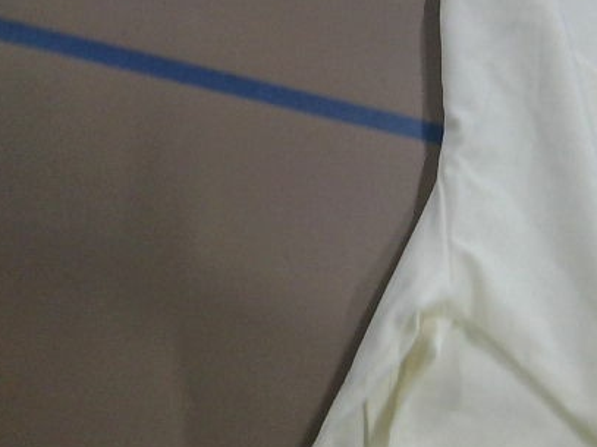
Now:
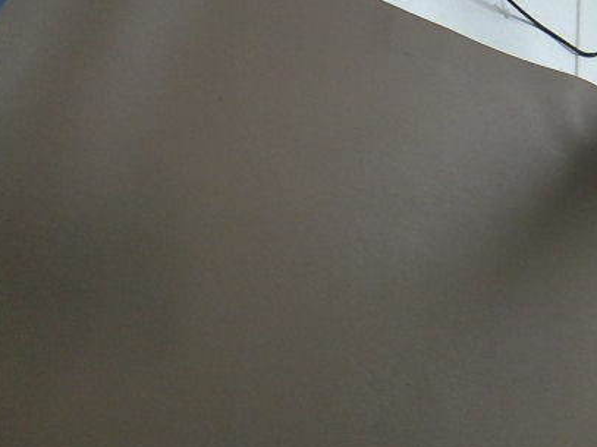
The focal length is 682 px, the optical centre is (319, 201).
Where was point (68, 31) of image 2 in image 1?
out of view
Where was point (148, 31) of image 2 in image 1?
out of view
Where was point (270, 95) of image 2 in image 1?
out of view
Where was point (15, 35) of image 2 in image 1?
out of view
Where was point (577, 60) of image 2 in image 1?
out of view
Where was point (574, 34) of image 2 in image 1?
out of view
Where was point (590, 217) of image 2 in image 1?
out of view
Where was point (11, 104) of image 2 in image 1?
out of view
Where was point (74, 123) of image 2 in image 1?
out of view
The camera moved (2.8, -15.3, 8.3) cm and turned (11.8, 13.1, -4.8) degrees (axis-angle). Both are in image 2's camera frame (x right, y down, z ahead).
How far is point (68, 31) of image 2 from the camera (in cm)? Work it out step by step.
Same point in image 1: out of view, so can't triangulate
Depth ≈ 34.6 cm
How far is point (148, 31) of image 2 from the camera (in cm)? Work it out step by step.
Same point in image 1: out of view, so can't triangulate
Depth ≈ 36.4 cm
